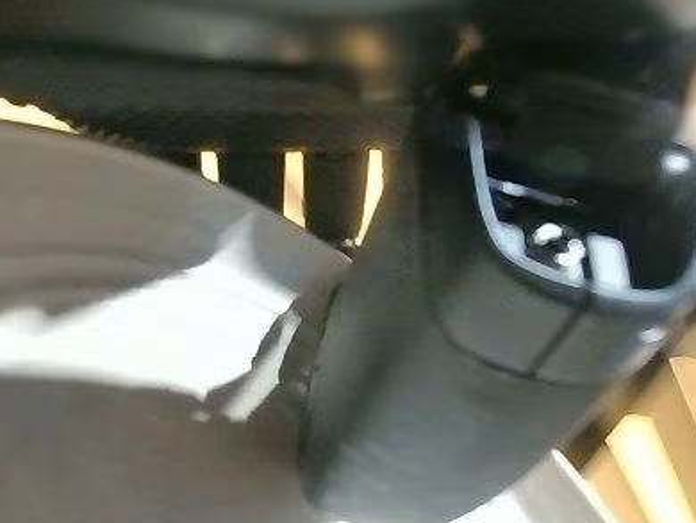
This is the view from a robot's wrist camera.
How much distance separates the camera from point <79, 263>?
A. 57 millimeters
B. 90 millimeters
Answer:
B
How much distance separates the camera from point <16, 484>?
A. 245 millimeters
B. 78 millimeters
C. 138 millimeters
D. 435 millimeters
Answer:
B
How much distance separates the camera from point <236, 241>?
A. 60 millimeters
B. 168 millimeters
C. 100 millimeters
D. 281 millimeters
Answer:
C
